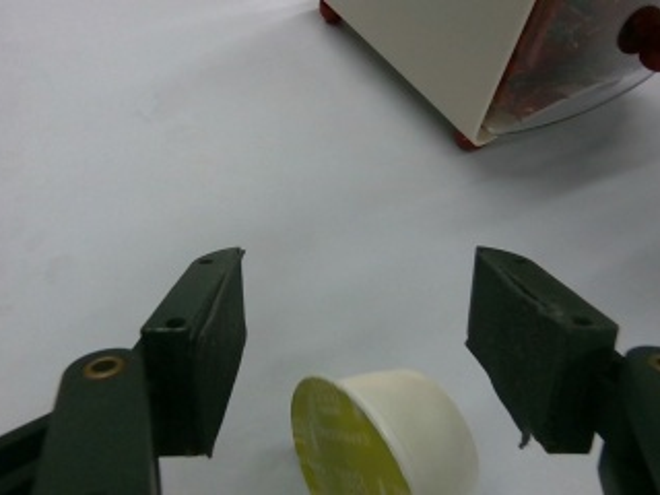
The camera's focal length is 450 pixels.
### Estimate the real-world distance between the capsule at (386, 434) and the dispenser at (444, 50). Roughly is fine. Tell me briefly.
Around 15 cm, point to point.

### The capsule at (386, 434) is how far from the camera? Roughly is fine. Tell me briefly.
About 10 cm from the camera.

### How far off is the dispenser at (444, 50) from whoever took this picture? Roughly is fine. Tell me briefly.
The depth is 18 cm.

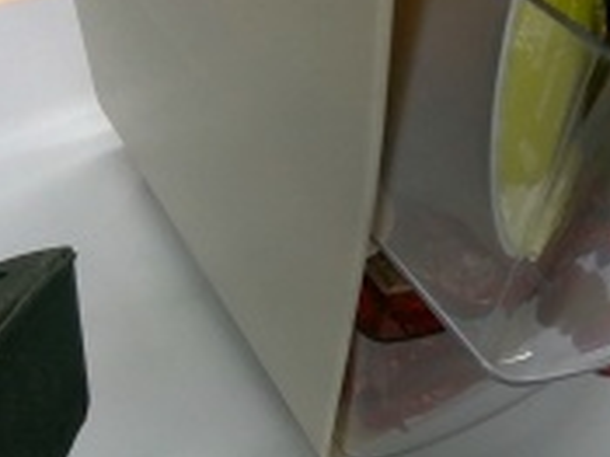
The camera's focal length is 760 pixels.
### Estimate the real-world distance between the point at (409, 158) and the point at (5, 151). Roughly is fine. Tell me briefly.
Around 22 cm, point to point.

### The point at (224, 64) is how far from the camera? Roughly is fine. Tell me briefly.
About 15 cm from the camera.

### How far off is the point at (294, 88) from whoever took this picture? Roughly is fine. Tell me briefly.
The depth is 12 cm.

